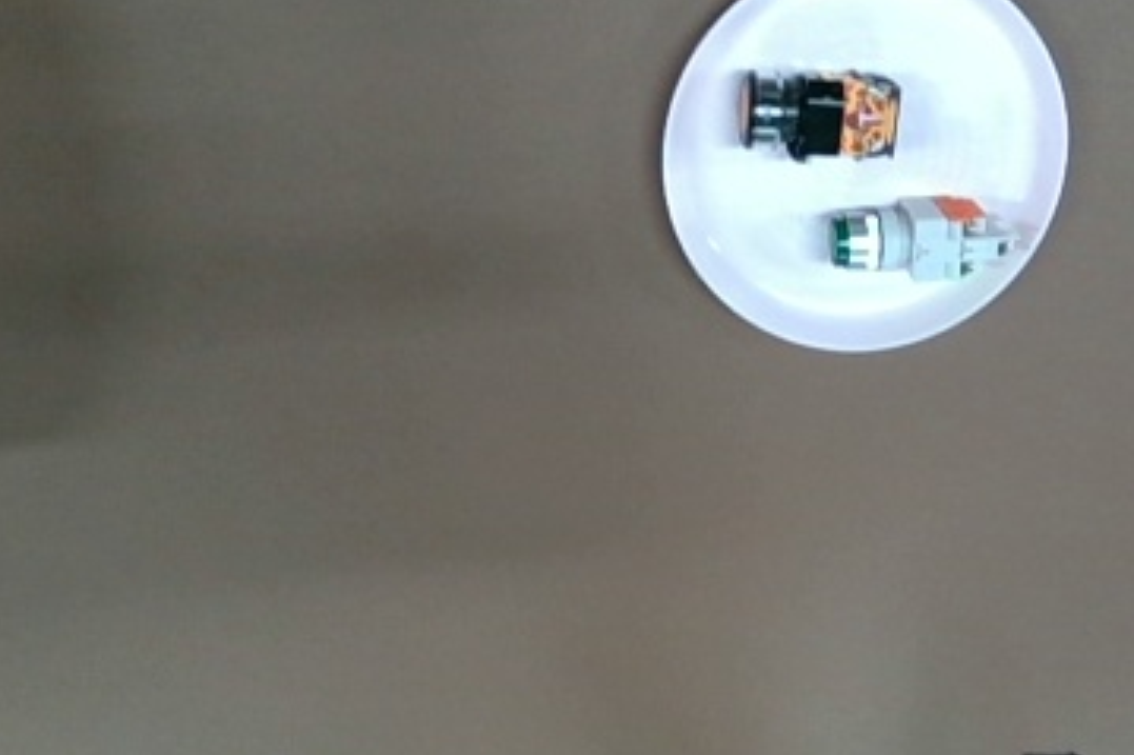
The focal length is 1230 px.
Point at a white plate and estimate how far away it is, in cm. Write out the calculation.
Position in the image: (911, 17)
Opposite edges: (664, 150), (1066, 150)
Size in pixels = 1066 − 664 = 402 px
True size ≈ 18.5 cm
Depth = focal length × true size / size in pixels = 1230 × 18.5 / 402 = 56.6 cm
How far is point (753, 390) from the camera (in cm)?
60.6
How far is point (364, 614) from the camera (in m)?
0.632
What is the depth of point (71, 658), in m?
0.625
